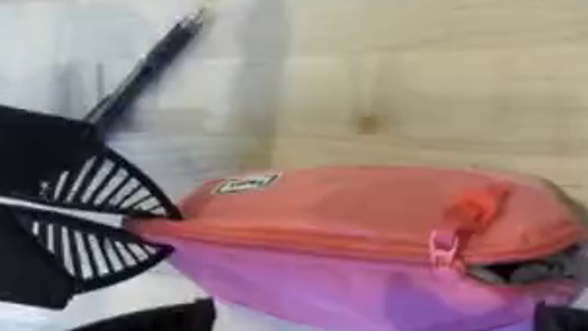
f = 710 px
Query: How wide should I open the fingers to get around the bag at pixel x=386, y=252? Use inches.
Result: 3.0
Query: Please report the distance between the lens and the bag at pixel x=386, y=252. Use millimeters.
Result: 300
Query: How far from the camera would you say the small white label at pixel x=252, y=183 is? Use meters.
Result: 0.374
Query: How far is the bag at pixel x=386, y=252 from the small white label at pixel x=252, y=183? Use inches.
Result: 4.2
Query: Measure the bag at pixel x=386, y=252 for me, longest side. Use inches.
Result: 7.8
